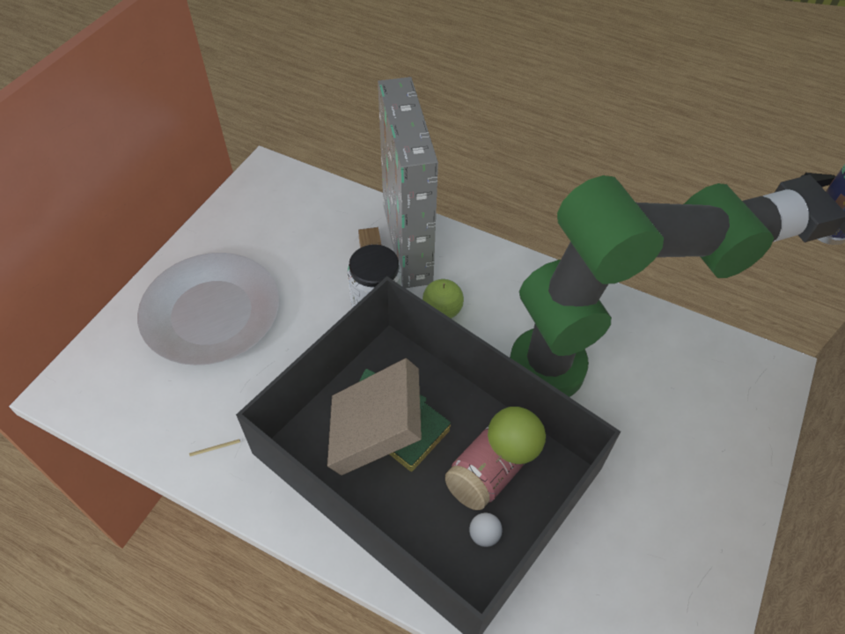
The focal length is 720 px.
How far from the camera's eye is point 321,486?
2.908 ft

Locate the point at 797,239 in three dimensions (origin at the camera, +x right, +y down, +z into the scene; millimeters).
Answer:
(1208, -249, 2337)

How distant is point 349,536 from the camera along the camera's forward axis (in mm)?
968

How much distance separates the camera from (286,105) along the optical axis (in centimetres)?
269.6

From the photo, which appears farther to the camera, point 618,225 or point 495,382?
point 495,382

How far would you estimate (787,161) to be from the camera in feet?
8.369

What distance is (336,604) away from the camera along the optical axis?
1.667 meters

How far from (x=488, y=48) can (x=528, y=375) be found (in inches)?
88.73

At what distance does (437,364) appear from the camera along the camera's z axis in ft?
3.700

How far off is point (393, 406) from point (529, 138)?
1913 millimetres

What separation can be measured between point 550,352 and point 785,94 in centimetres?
229.9

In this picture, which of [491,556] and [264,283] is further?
[264,283]

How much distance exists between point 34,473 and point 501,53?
7.277 feet

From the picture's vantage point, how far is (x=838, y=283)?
2.233 metres

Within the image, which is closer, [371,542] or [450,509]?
[371,542]

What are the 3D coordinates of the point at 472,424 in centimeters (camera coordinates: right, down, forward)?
(7.3, 15.9, 106.7)

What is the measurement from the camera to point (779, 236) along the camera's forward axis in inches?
39.88

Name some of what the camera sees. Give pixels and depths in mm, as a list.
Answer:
- ball [486, 529]: 934 mm
